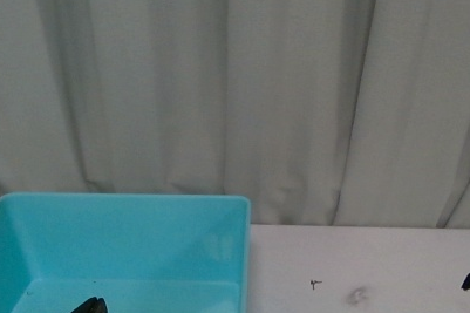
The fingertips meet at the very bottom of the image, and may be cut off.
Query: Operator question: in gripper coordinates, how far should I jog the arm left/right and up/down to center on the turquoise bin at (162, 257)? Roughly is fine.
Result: 9 cm to the left / 22 cm down
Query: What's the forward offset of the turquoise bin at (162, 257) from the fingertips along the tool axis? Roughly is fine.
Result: 31 cm
